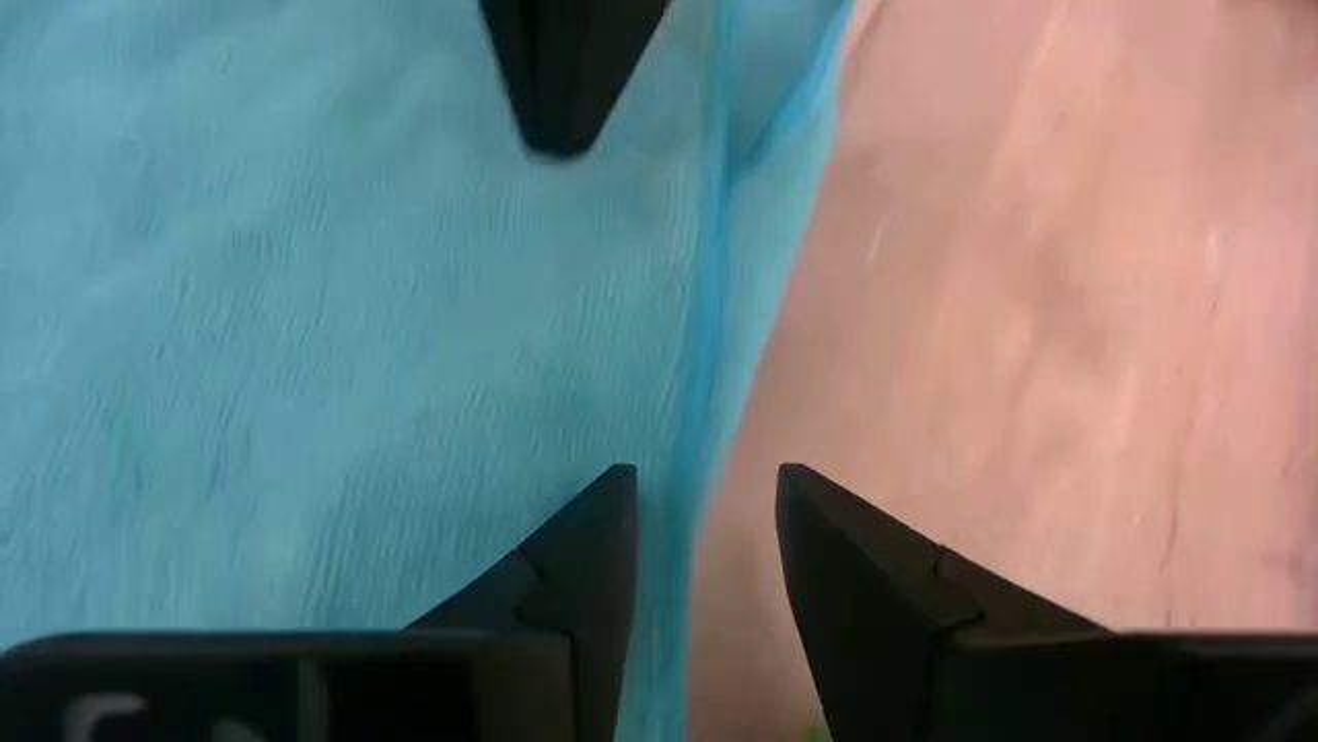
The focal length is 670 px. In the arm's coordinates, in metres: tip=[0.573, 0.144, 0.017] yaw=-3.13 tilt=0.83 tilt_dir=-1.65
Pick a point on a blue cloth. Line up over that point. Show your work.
Blue cloth: pixel (359, 320)
Going straight down, the gripper lands at: (703, 513)
Error right in the picture ≈ -0.069 m
Error up in the picture ≈ 0.037 m
Picture right, in the arm's axes = (cos(yaw), sin(yaw)) = (cos(-3.13), sin(-3.13)) = (-1.000, -0.012)
Picture up, in the arm's axes = (-sin(yaw), cos(yaw)) = (0.012, -1.000)
Move = error right × picture right + error up × picture up = -0.069 × (-1.000, -0.012) + 0.037 × (0.012, -1.000) = (0.069, -0.036) m
Goal = tip + move = (0.573, 0.144) + (0.069, -0.036) = (0.642, 0.108) m
Distance to move = √(0.069² + (-0.036)²) = 0.078 m
Already lined up (within 0.02 m)? 0.078 ≥ 0.02, so no
